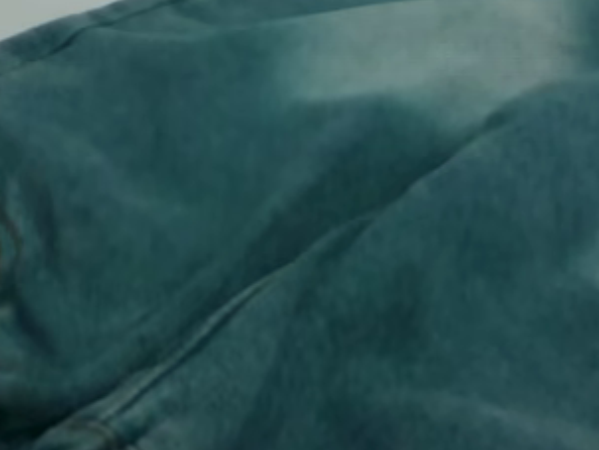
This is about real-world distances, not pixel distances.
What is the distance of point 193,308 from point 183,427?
0.06 m

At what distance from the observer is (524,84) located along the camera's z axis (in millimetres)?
493

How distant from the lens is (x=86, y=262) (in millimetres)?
334

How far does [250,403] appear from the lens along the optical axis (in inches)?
11.32

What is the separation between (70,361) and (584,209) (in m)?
0.18

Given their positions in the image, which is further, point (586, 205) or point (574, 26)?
point (574, 26)

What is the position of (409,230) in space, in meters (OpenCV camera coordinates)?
(0.031, 0.002, 0.343)

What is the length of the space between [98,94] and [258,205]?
0.270ft

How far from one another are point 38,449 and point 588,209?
0.20m

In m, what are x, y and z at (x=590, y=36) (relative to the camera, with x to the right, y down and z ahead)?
(0.123, -0.081, 0.541)

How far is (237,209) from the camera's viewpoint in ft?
1.22

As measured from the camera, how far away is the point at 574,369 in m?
0.33

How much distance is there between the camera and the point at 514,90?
484 mm

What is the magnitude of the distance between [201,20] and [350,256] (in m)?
0.19

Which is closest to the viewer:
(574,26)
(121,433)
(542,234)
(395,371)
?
(121,433)

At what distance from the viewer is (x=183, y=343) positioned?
0.30 m

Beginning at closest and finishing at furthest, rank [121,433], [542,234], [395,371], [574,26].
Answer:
1. [121,433]
2. [395,371]
3. [542,234]
4. [574,26]

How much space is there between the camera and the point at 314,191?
370 mm

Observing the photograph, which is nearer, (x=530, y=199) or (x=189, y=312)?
(x=189, y=312)

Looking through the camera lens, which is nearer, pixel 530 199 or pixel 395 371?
pixel 395 371

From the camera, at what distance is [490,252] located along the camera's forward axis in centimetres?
35.4

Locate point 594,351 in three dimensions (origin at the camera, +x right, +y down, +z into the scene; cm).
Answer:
(7.9, 3.5, 34.1)

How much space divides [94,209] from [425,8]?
0.707 ft
